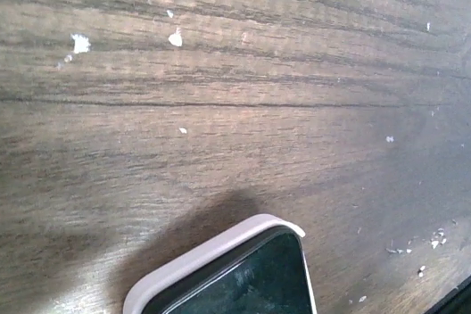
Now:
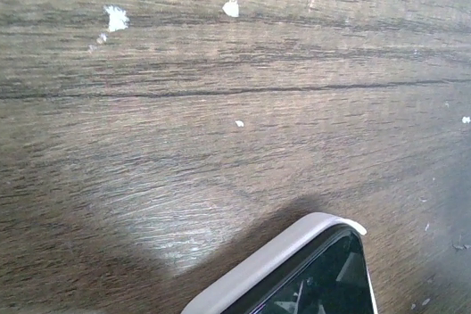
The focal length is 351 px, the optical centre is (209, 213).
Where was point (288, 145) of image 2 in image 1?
[226, 151]
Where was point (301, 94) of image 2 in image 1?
[237, 109]
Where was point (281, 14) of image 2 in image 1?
[218, 45]
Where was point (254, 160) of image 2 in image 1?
[196, 161]
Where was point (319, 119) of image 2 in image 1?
[254, 131]
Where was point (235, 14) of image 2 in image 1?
[179, 44]
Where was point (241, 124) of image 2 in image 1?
[184, 131]
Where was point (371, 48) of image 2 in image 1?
[298, 75]
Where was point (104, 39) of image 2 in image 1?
[70, 59]
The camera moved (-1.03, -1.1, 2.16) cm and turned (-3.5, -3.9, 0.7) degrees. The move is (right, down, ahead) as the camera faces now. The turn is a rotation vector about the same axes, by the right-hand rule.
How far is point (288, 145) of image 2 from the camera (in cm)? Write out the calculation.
In image 1: (226, 151)
Lens distortion: small
With the camera's turn undone = (226, 151) rotated by (3.5, 3.9, -0.7) degrees = (250, 128)
Disparity in x = 250 − 288 = -38 px
Pixels from centre = 250 − 209 = 41 px
Depth = (focal length × move right − pixels from centre × move ahead) / disparity = (351 × (-1.03) − 41 × 2.16) / (-38) = (-361.53 − 88.56) / (-38) = -450.09 / (-38) = 11.8 cm
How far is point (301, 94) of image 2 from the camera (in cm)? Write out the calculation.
In image 1: (237, 109)
Lens distortion: small
With the camera's turn undone = (237, 109) rotated by (3.5, 3.9, -0.7) degrees = (261, 84)
Disparity in x = 261 − 301 = -40 px
Pixels from centre = 261 − 209 = 52 px
Depth = (focal length × move right − pixels from centre × move ahead) / disparity = (351 × (-1.03) − 52 × 2.16) / (-40) = (-361.53 − 112.32) / (-40) = -473.85 / (-40) = 11.8 cm
